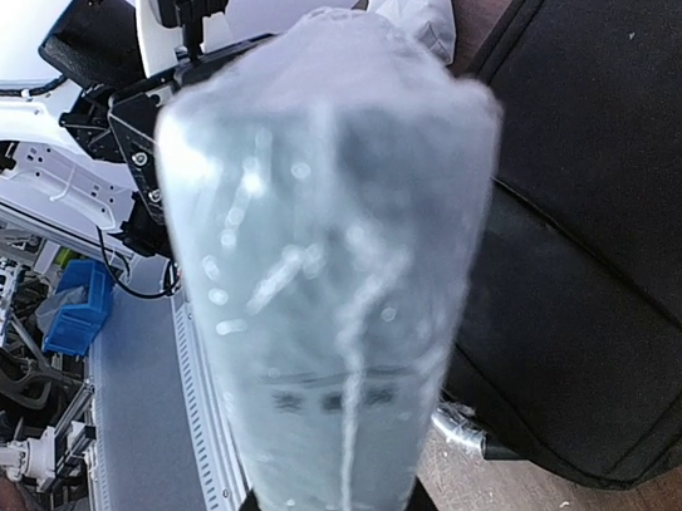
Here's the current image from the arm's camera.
how far away is the spot at (570, 222) from the camera in this shot
Reply in plain English. -> I'd estimate 241 mm.
What is the depth separation between the spot at (670, 192) and the spot at (24, 388), the farther of the two? Reply in plain English. -> That's about 1856 mm.
is the spot at (10, 247) nearer to camera compared to the spot at (632, 215) -> no
